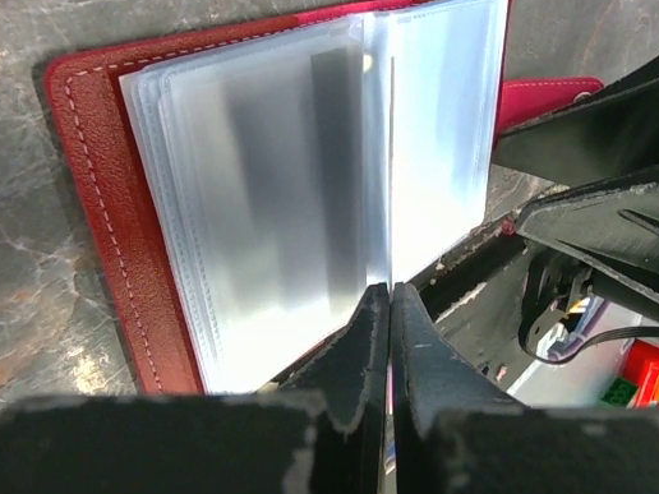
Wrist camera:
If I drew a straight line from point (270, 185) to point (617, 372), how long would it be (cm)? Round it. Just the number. 69
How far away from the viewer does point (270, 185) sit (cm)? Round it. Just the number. 15
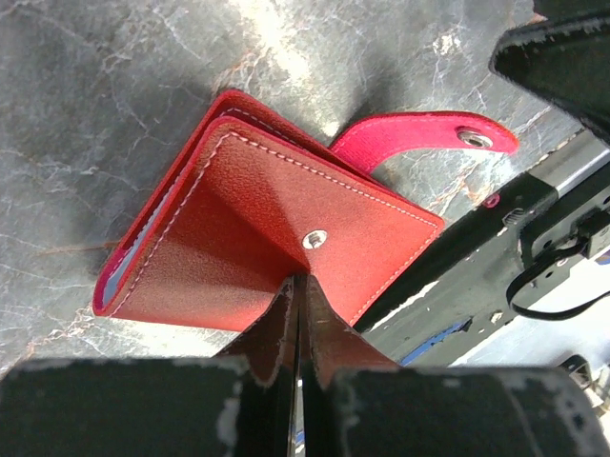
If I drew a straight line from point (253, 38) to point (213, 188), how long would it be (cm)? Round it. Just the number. 4
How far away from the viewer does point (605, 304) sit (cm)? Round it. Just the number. 39
